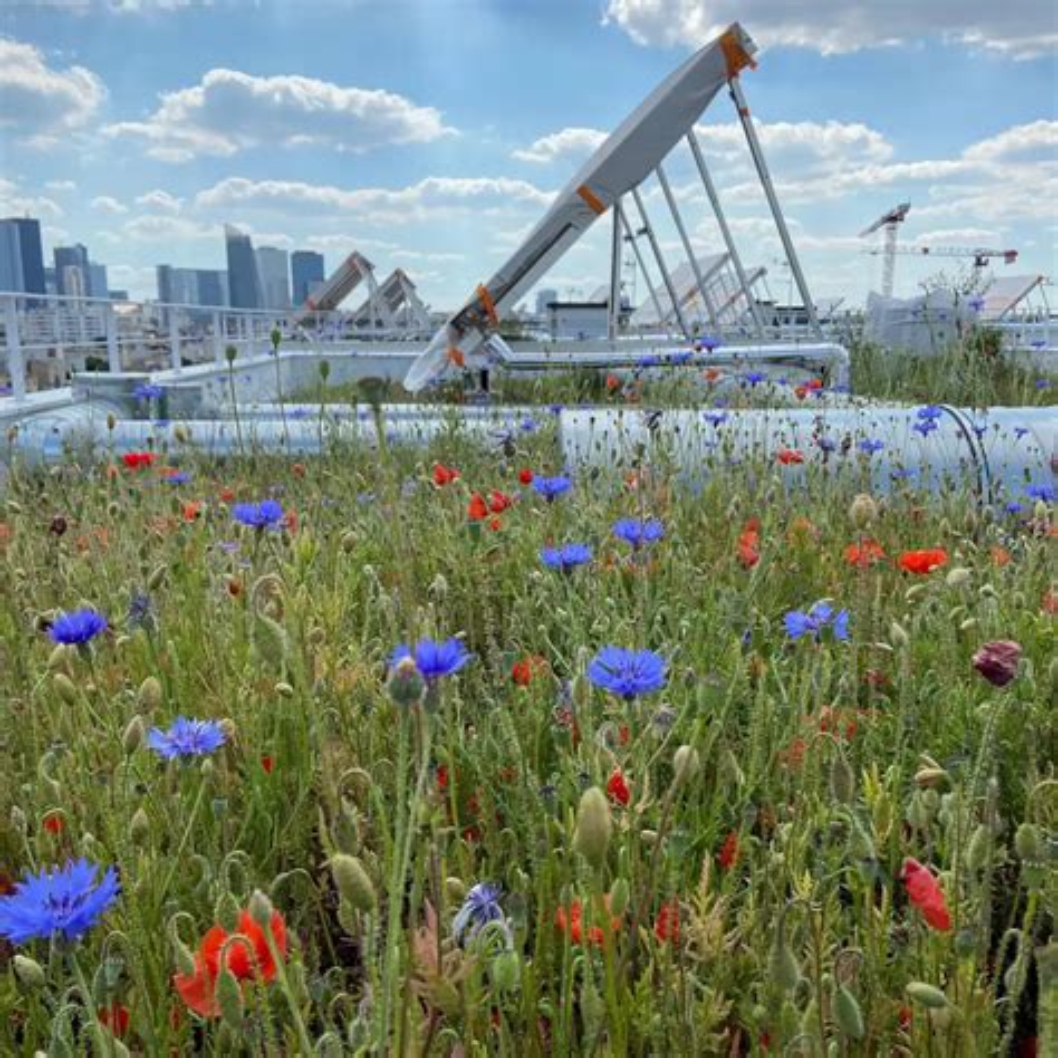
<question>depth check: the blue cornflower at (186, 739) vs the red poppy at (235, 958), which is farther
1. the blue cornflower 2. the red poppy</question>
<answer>1</answer>
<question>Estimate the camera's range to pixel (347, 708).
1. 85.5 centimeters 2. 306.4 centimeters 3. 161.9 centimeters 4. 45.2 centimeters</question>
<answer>1</answer>
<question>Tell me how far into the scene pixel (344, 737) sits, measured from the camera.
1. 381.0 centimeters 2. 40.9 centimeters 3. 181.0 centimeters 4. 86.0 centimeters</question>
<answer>4</answer>
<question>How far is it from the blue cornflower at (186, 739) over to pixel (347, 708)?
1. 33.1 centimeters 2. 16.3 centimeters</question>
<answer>2</answer>
